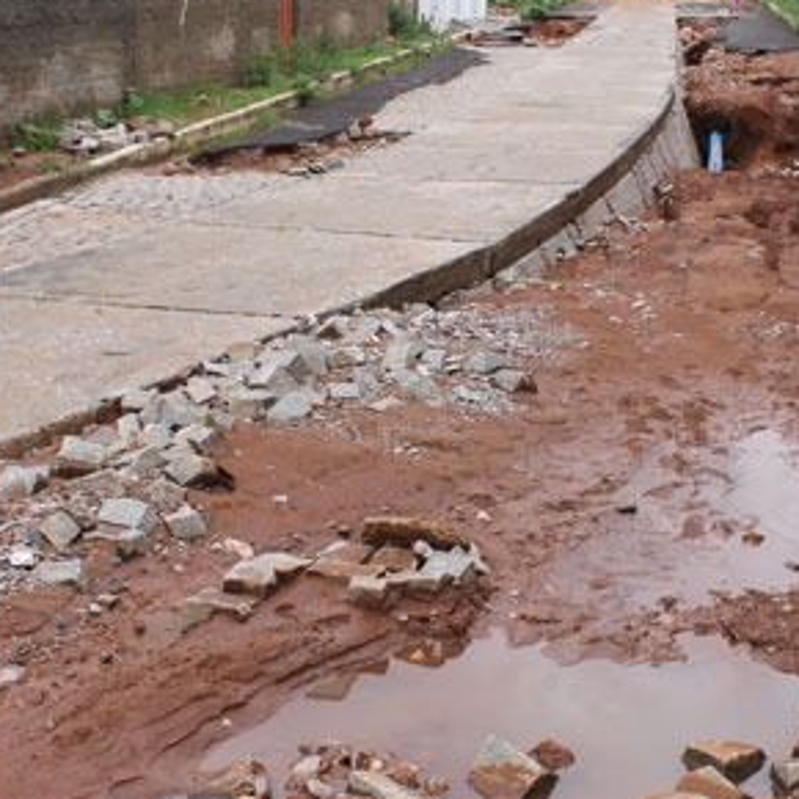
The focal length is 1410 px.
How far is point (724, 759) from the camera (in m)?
3.379
